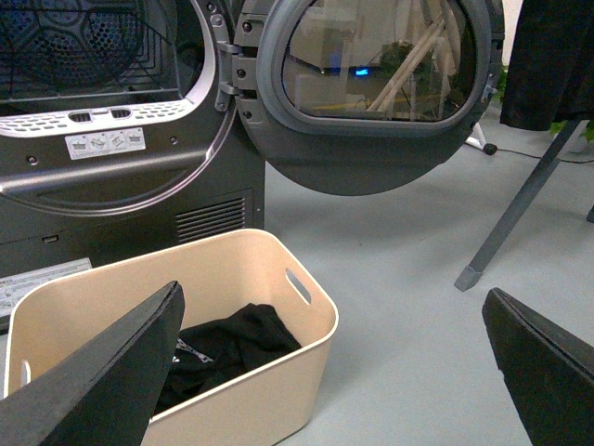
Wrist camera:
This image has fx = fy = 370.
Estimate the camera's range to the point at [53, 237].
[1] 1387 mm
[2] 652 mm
2
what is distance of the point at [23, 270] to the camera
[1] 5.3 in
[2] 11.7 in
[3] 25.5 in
3
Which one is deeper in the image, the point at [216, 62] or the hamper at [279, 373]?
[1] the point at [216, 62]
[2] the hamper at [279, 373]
1
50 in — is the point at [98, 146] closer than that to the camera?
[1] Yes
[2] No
1
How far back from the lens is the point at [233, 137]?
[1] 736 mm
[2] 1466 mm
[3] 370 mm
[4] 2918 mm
1
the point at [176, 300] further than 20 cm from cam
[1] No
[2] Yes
1
